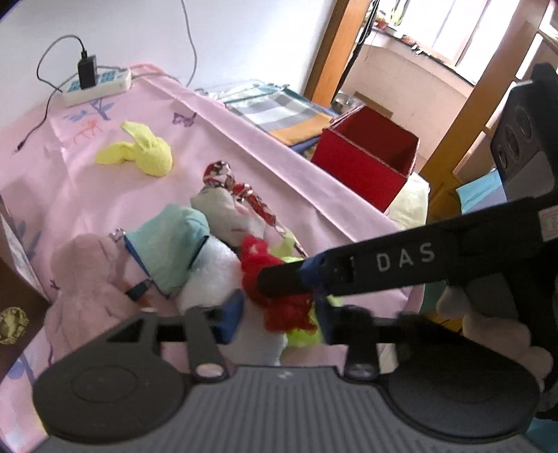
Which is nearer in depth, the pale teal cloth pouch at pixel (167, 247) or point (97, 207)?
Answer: The pale teal cloth pouch at pixel (167, 247).
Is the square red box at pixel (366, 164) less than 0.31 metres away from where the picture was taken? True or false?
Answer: False.
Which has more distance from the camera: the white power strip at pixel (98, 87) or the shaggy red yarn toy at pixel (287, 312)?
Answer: The white power strip.
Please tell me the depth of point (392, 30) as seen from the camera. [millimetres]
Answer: 1449 millimetres.
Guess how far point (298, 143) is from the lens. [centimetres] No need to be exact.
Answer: 60 centimetres.
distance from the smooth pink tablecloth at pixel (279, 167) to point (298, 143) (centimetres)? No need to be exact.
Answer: 26 centimetres.
